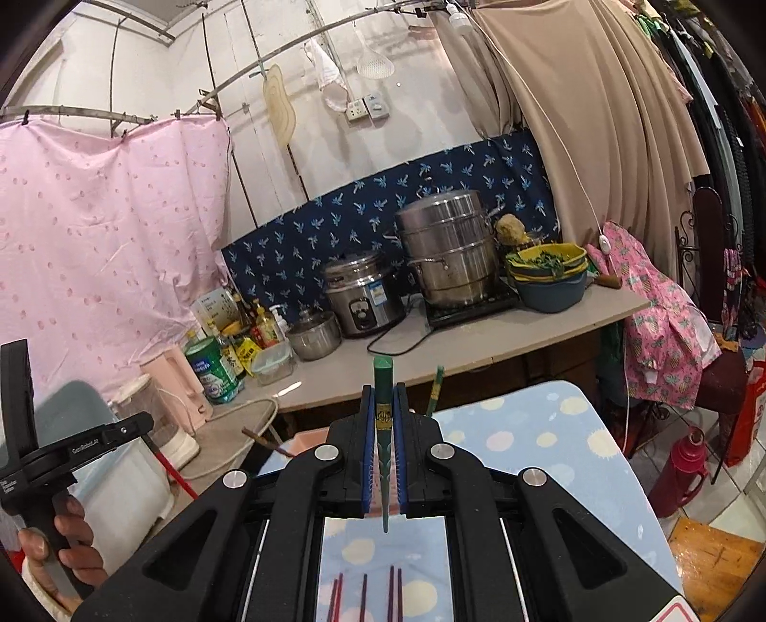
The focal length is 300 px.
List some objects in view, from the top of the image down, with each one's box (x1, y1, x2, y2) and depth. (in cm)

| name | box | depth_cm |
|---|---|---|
| stainless steel steamer pot | [395, 190, 499, 308] | 75.2 |
| yellow plastic basket | [506, 243, 587, 282] | 71.5 |
| silver rice cooker | [324, 252, 405, 337] | 93.5 |
| blue plastic basin | [516, 271, 587, 313] | 67.9 |
| small metal pot | [286, 309, 342, 361] | 94.8 |
| green can | [184, 337, 241, 404] | 83.9 |
| clear plastic container | [251, 341, 295, 386] | 87.6 |
| clear plastic container | [109, 374, 179, 449] | 51.9 |

